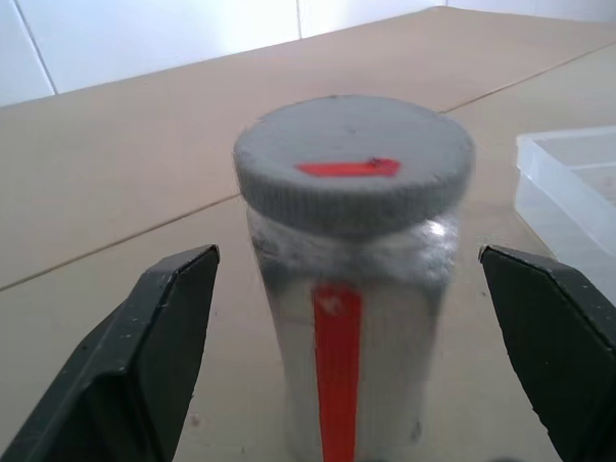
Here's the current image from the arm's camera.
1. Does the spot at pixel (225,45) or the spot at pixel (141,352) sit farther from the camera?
spot at pixel (225,45)
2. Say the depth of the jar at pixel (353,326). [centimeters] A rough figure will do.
8
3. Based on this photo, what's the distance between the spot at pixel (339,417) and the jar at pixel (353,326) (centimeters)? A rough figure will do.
3
